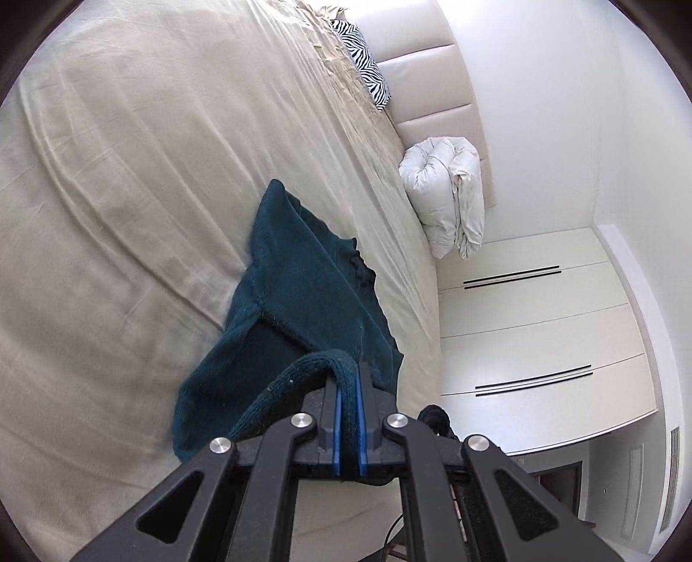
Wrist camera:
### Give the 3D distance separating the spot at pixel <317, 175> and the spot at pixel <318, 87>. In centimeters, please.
29.8 centimeters

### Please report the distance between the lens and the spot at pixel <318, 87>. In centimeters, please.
46.5 centimeters

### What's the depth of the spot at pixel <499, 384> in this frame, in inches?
62.2 inches

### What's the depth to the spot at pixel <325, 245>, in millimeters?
353 millimeters

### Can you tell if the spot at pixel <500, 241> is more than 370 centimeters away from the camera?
no

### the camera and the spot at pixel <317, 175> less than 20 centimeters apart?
no

